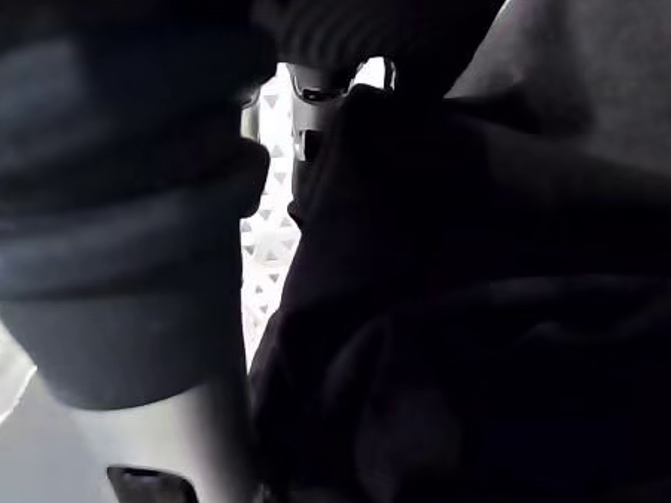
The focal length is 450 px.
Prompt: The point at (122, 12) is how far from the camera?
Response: 4.0cm

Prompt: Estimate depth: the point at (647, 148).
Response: 12.5cm

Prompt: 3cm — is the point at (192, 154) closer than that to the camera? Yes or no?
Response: no

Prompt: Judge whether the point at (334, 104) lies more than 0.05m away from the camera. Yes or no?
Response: yes

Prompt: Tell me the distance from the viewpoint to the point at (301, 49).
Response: 8.2cm

